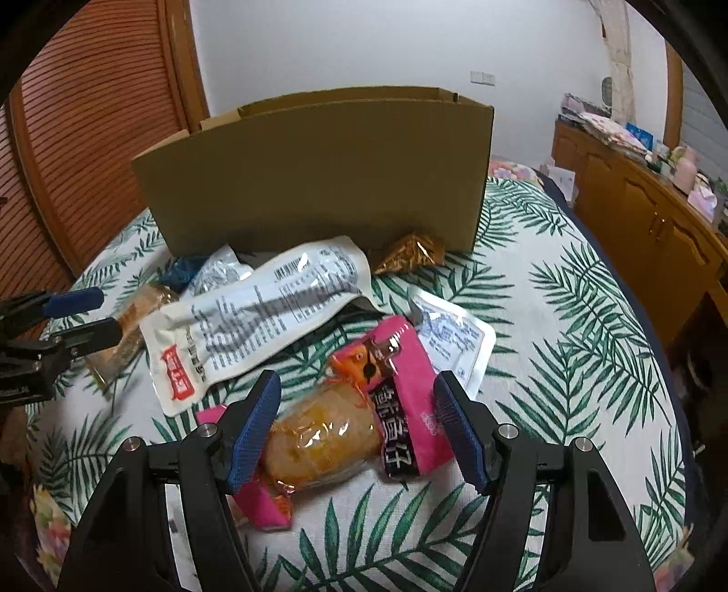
<question>Can you confirm whether the small brown packet is wider than 39 mm? Write 1 for yes and 0 for no.</question>
<answer>0</answer>
<question>From where the camera sits, is the orange sausage farther or closer than the small brown packet?</question>
<answer>closer</answer>
<question>Which way across the photo must the small brown packet be dragged so that it reaches the long white printed pouch? Answer right or left.</question>
<answer>left</answer>
<question>The orange sausage doesn't move. Which direction in the frame, up or down, does the long white printed pouch have to travel to reach it?</question>
<answer>down</answer>
<question>Assuming the small brown packet stays put, should the orange sausage be carried down or up in the picture to reach it?</question>
<answer>up</answer>
